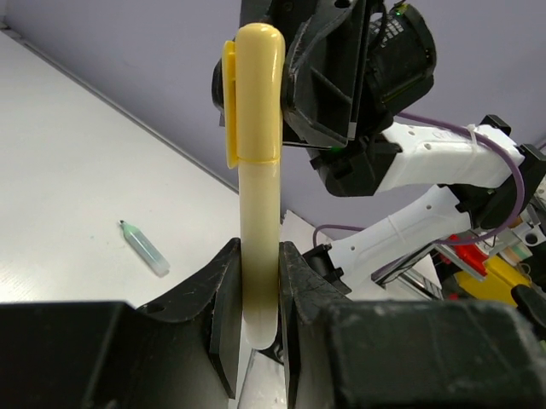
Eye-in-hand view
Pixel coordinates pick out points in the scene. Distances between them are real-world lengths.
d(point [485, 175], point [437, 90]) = 32 cm.
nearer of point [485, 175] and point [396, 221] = Point [485, 175].
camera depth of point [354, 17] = 17 cm.
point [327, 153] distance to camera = 30 cm.
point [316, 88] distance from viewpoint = 16 cm.
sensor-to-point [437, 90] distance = 62 cm.
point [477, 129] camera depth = 38 cm.
